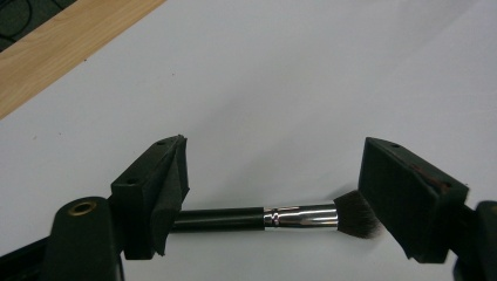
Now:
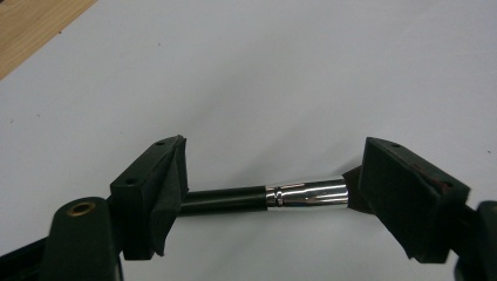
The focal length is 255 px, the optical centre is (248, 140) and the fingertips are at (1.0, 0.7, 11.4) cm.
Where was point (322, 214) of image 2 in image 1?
[314, 236]
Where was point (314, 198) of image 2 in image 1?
[307, 220]
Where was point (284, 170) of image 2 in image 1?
[280, 193]
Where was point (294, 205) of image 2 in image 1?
[289, 226]
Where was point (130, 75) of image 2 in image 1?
[145, 100]
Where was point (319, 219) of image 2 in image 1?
[311, 241]
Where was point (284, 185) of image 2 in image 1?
[280, 207]
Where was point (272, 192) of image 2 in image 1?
[269, 213]
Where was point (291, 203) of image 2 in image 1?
[287, 223]
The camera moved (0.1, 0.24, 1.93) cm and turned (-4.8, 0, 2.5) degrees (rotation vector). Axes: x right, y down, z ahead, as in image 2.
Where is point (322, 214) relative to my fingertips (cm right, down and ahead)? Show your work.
Same point in image 1: (314, 236)
Lens distortion: small
Without the rotation = (314, 236) rotated by (4.8, 0, -2.5) degrees = (316, 209)
Shift in x = 316 - 322 = -6 px, too small to triangulate
Estimated depth ≈ 17.4 cm
Right of the camera = (x - centre x) × depth / focal length = (322 - 248) × 17.4 / 255 = 5.0 cm
Down from the camera = (y - centre y) × depth / focal length = (214 - 140) × 17.4 / 255 = 5.0 cm
Offset = (right, down, depth) - fingertips = (5.0, 5.0, 17.4) - (1.0, 0.7, 11.4) = (4.0, 4.3, 6.0) cm
Between the fingers? no
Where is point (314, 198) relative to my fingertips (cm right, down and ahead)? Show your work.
Same point in image 1: (307, 220)
Lens distortion: small
Without the rotation = (307, 220) rotated by (4.8, 0, -2.5) degrees = (309, 195)
Shift in x = 309 - 314 = -5 px, too small to triangulate
Estimated depth ≈ 16.1 cm
Right of the camera = (x - centre x) × depth / focal length = (314 - 248) × 16.1 / 255 = 4.2 cm
Down from the camera = (y - centre y) × depth / focal length = (198 - 140) × 16.1 / 255 = 3.7 cm
Offset = (right, down, depth) - fingertips = (4.2, 3.7, 16.1) - (1.0, 0.7, 11.4) = (3.2, 3.0, 4.7) cm
Between the fingers? no
